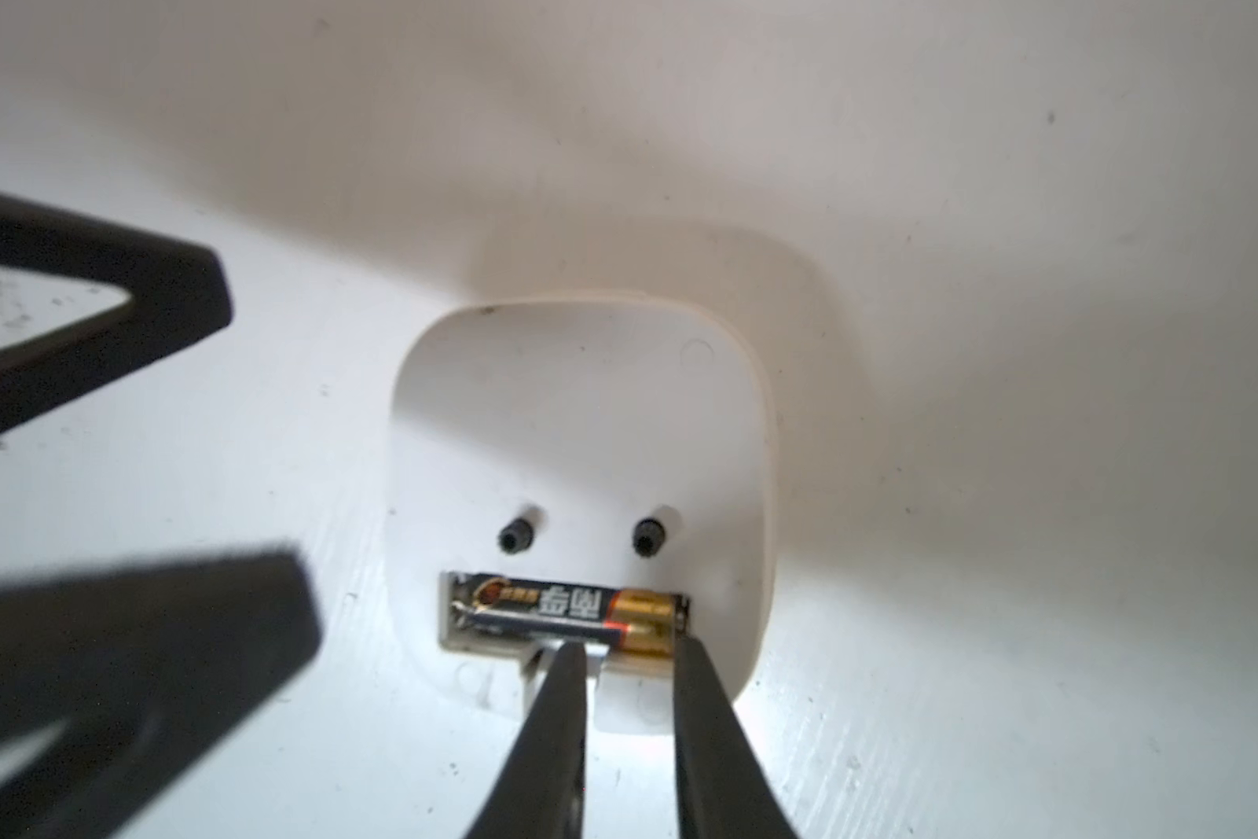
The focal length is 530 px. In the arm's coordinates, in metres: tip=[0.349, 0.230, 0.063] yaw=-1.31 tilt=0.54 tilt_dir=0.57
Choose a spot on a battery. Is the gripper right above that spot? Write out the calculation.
Battery: at (636, 621)
Where the gripper would land: (647, 608)
Offset right in the image: about -0.003 m
Offset up in the image: about -0.003 m
Image right, in the arm's axes = (cos(yaw), sin(yaw)) = (cos(-1.31), sin(-1.31)) = (0.258, -0.966)
Image up, in the arm's axes = (-sin(yaw), cos(yaw)) = (0.966, 0.258)
Move = offset right * image right + offset up * image up = -0.003 * (0.258, -0.966) + (-0.003) * (0.966, 0.258) = (-0.004, 0.002) m
New position = tip + move = (0.349, 0.230) + (-0.004, 0.002) = (0.345, 0.232) m
Distance to move = sqrt((-0.004)^2 + 0.002^2) = 0.004 m
Lined up (within 0.02 m)? 0.004 < 0.02, so yes
